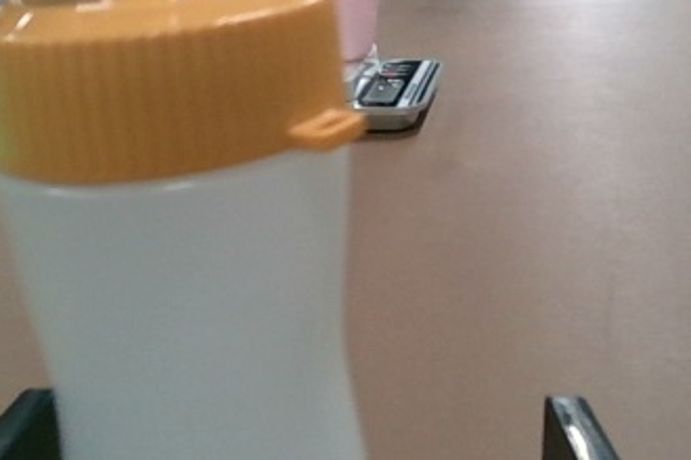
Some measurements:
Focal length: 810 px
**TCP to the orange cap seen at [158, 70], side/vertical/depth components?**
1.7 centimetres to the left, 7.2 centimetres up, 4.8 centimetres back

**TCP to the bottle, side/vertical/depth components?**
1.6 centimetres to the left, 6.5 centimetres up, 4.7 centimetres back

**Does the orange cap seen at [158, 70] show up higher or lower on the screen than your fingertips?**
higher

